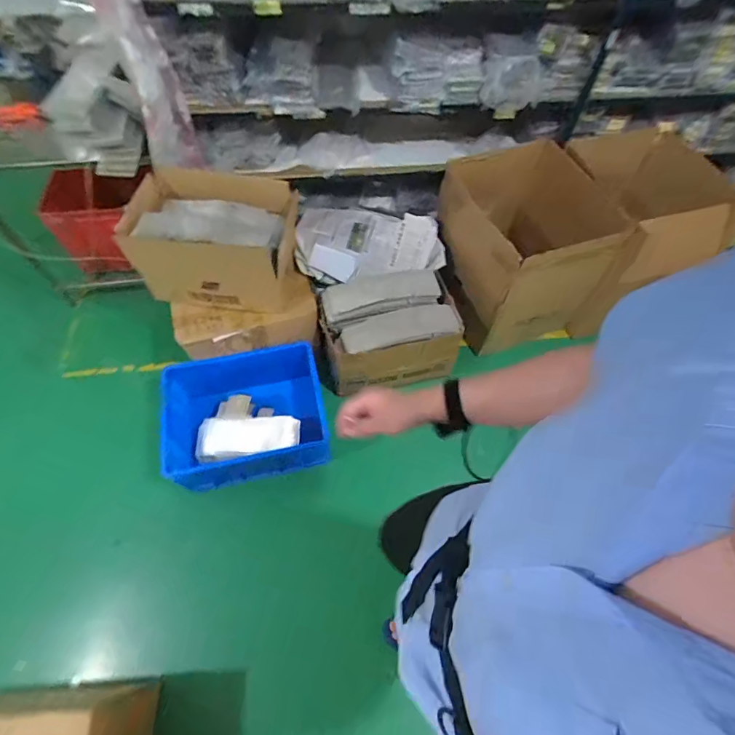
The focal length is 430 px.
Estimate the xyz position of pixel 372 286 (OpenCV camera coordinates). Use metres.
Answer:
(0.022, -0.324, 1.699)

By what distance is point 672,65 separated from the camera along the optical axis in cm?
191.0

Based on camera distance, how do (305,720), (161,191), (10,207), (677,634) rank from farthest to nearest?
(10,207)
(161,191)
(305,720)
(677,634)

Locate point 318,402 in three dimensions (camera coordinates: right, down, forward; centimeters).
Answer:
(-21.5, 15.4, 185.9)

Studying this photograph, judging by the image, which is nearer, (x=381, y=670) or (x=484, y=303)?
(x=381, y=670)

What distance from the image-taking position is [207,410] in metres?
1.73

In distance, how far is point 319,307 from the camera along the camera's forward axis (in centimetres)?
171.1

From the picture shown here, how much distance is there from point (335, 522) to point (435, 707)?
3.534ft

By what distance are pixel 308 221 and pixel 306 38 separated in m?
0.70

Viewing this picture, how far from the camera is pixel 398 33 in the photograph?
1500 millimetres

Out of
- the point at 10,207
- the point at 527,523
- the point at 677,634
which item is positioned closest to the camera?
the point at 677,634

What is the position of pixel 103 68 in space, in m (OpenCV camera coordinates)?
(-0.948, -1.076, 1.527)

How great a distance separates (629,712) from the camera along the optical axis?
19.6 cm

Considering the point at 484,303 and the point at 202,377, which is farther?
the point at 484,303

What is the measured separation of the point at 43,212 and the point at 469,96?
193.5 cm

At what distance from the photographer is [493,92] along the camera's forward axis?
1736 millimetres

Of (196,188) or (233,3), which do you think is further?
(196,188)

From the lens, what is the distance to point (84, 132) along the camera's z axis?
1.36m

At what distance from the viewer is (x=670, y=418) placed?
9.74 inches

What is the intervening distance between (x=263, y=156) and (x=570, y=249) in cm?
138.0

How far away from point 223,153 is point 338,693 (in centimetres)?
209.0

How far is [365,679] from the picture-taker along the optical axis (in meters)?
1.33

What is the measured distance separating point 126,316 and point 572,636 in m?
2.87
